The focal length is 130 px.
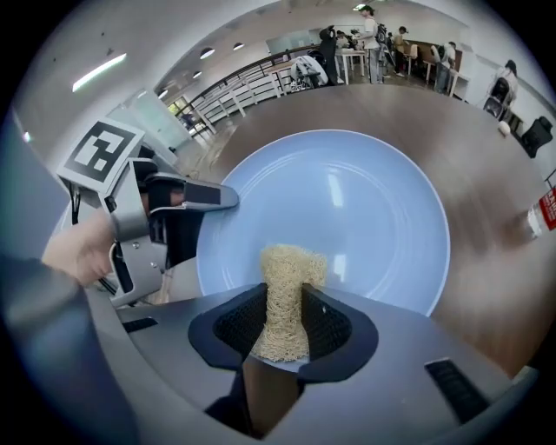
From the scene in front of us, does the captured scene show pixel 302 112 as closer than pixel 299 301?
No

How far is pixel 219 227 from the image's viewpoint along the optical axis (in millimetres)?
157

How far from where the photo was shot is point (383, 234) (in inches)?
4.24

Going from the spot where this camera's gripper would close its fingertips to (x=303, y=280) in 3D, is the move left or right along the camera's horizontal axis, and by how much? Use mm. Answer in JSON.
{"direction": "right", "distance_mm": 23}

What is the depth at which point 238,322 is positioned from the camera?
6.3 cm

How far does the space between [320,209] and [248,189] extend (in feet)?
0.328

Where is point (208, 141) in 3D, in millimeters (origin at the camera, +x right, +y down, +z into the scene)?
(-1766, -1881, 2523)

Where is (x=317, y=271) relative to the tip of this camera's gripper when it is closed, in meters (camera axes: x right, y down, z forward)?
(0.036, -0.010, 0.003)

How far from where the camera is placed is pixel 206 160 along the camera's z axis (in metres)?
2.105

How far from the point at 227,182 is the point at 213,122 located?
14.300ft

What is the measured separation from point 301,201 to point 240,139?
0.272m

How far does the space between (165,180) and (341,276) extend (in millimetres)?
188

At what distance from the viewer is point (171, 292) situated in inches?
6.81

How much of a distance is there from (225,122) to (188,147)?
4.686ft

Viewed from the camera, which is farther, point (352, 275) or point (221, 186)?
point (221, 186)

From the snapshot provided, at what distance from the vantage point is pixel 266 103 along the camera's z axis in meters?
0.378

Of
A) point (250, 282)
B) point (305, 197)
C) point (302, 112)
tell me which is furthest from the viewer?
point (302, 112)

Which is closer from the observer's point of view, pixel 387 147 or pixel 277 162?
pixel 387 147

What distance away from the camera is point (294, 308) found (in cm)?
9.5

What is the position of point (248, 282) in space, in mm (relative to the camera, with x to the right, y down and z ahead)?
(-39, 64, 131)

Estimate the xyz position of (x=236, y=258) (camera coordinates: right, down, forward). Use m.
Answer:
(-0.055, 0.043, 0.146)

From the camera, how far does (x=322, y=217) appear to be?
0.139 m

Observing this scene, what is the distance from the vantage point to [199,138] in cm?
293.6

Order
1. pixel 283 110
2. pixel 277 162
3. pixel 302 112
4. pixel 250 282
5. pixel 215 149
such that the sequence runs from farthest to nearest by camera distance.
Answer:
pixel 215 149, pixel 283 110, pixel 302 112, pixel 277 162, pixel 250 282

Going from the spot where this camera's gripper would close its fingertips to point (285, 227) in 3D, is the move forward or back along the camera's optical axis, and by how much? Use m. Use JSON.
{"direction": "forward", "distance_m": 0.042}

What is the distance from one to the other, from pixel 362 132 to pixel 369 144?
86 millimetres

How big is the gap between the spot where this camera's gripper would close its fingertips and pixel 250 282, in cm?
3.9
